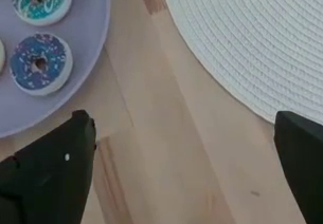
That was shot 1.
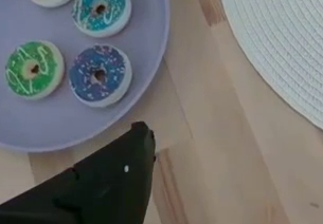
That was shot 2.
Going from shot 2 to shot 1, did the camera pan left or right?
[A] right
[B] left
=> A
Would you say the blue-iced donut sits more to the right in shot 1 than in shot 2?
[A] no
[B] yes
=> A
